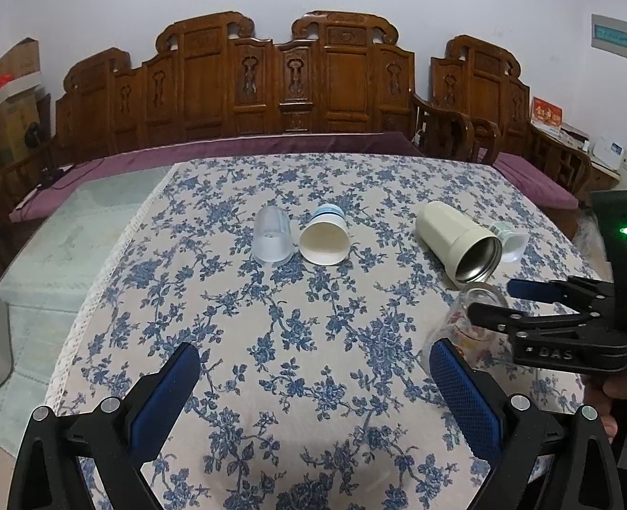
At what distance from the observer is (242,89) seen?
119.8 centimetres

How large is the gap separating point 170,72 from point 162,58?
0.337 feet

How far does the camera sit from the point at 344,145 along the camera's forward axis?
1.152 meters

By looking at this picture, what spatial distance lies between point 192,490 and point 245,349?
0.170 meters

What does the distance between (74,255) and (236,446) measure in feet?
1.627

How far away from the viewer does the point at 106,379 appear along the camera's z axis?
0.250m

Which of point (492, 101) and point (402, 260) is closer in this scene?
point (402, 260)

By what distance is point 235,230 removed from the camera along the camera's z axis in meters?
0.479

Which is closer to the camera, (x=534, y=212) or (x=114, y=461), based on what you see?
(x=114, y=461)

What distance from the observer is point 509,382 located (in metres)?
0.258

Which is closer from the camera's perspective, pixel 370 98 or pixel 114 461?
pixel 114 461

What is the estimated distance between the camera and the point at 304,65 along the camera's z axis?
116.7 cm

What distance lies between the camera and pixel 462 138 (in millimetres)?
830

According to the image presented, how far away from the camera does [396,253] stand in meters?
0.437

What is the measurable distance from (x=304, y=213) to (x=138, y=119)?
1.316 m

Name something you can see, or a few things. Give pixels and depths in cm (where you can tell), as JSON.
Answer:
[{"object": "glass cup", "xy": [459, 333]}, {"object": "small plastic cup", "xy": [510, 239], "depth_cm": 40.2}, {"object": "thermos", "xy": [456, 237], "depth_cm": 35.3}]

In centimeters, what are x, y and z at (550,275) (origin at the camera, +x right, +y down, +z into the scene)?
(44.0, 3.5, 39.8)

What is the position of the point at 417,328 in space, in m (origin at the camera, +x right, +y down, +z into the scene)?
(0.127, 0.089, 0.328)
